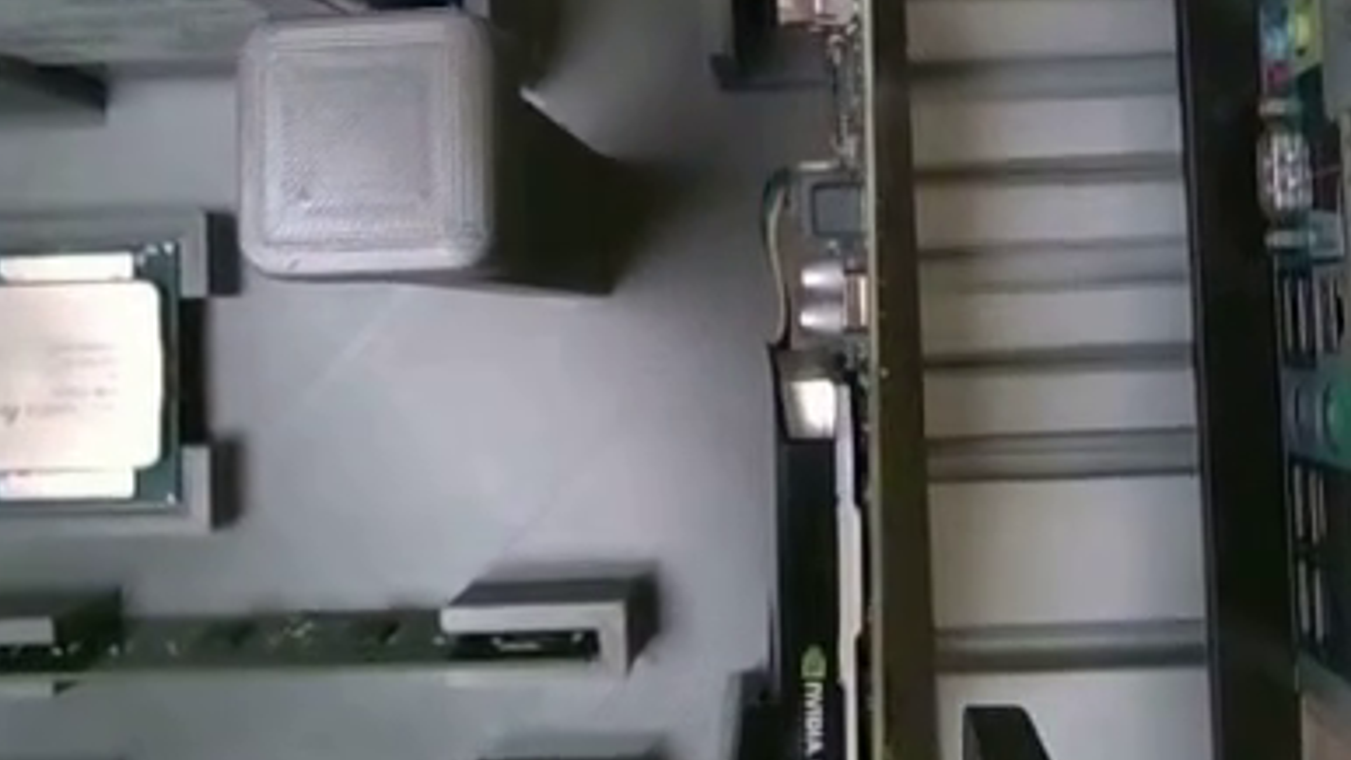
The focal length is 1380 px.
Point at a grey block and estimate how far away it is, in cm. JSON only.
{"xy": [379, 145], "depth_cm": 14.7}
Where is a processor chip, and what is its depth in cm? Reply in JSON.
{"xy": [64, 372], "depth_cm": 27.3}
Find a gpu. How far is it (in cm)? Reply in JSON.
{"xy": [841, 387], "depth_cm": 20.4}
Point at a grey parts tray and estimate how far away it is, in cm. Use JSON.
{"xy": [579, 425], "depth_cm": 28.4}
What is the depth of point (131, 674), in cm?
25.8
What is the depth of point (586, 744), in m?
0.28
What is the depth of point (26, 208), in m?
0.29
